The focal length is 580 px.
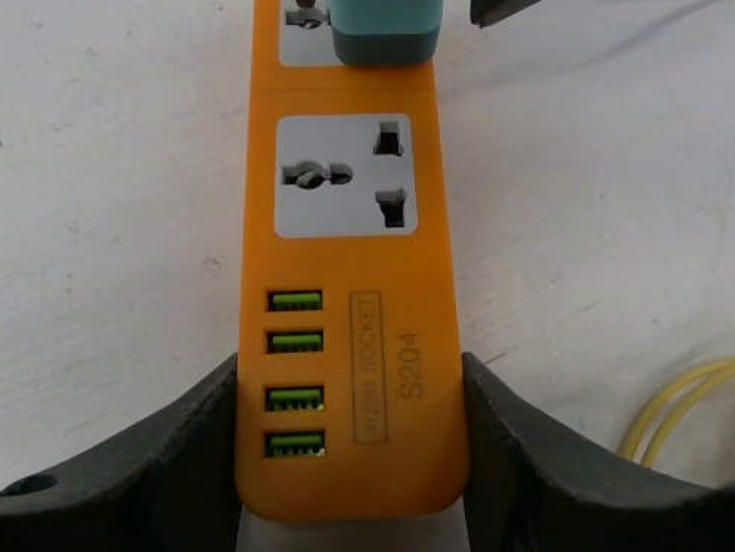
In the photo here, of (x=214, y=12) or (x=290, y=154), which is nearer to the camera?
(x=290, y=154)

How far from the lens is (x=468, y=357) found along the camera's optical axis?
0.138 m

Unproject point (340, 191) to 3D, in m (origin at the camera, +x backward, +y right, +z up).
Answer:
(-0.137, -0.006, 0.020)

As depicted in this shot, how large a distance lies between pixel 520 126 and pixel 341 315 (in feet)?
0.326

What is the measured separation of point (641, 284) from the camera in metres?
0.169

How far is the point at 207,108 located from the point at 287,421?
108mm

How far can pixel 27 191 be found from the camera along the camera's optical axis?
167 mm

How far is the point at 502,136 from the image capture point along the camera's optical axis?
0.184 meters

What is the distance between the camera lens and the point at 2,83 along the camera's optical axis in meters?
0.179

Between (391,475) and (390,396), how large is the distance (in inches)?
0.62

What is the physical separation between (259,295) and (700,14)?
19.8 cm

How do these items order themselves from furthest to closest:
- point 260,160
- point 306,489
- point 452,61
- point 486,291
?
point 452,61, point 486,291, point 260,160, point 306,489

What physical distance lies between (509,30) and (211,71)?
0.338 feet

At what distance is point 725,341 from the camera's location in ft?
0.538

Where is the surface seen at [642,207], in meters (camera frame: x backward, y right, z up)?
(-0.178, 0.087, 0.022)

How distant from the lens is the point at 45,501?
2.57 inches

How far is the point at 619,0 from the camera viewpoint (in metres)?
0.207

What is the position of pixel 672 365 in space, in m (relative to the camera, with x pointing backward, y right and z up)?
(-0.161, 0.087, -0.026)

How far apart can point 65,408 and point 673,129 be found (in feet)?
0.664

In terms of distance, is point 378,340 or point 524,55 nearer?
point 378,340

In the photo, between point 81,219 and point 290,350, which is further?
point 81,219

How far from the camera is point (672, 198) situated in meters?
0.180

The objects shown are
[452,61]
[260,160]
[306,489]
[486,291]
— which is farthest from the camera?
[452,61]
